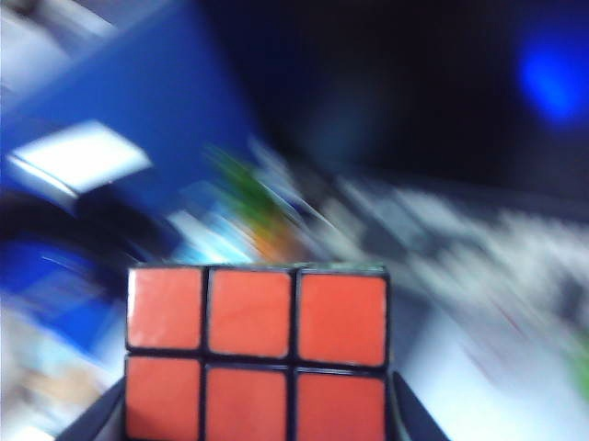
The surface at <493, 164> and the surface at <525, 231>: how much farther off is the second one? [centimetres] Round it. Leave out the unit.
Answer: 16
The surface at <18, 129> is how far from the camera? [centimetres] Round it. Leave out the unit.
Answer: 61
How far does the camera sit from the surface at <560, 333>? [centimetres] Round it. Leave out the unit.
Answer: 52
Where along the depth axis is the surface at <484, 354>, counting from the camera? [centimetres] Round it. Leave out the unit.
Answer: 57
Tell me how far into the scene the surface at <355, 309> sits, measured from the camera. [centimetres] Round it. Leave out the unit.
Answer: 8
Estimate the real-world distance between the surface at <299, 119> and the surface at <18, 129>. [centimetres] Round it. Leave out the unit.
Answer: 41
How far is the surface at <493, 164> away from the surface at <355, 309>? [centimetres] Round it. Leave out the unit.
Answer: 43
